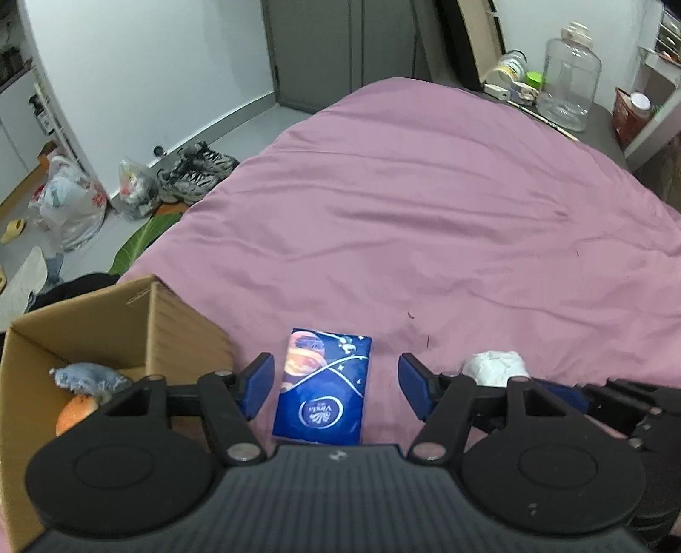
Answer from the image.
Comparing the surface at column 429, row 275 and the surface at column 91, row 244, the more distant object is the surface at column 91, row 244.
The estimated depth of the surface at column 393, row 243 from the camera is 25.8 centimeters.
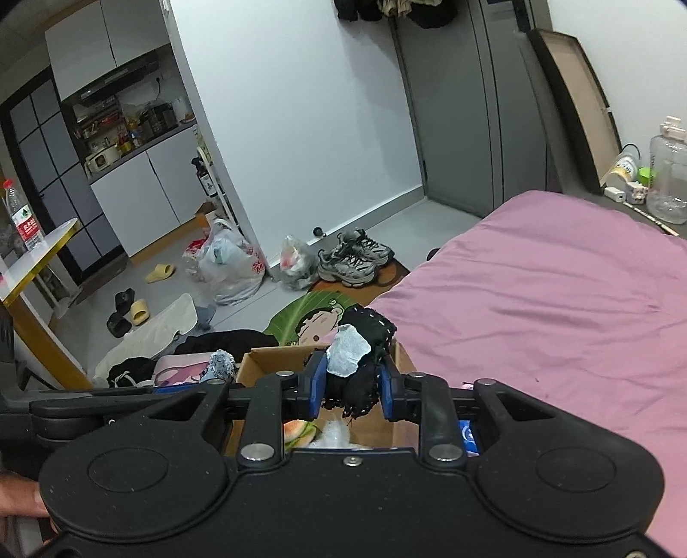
Comparing the surface at column 475, row 39 and the surface at column 359, row 96, the more distant object is the surface at column 359, row 96.
The estimated depth of the surface at column 329, row 113 from the camera is 120.6 centimeters.
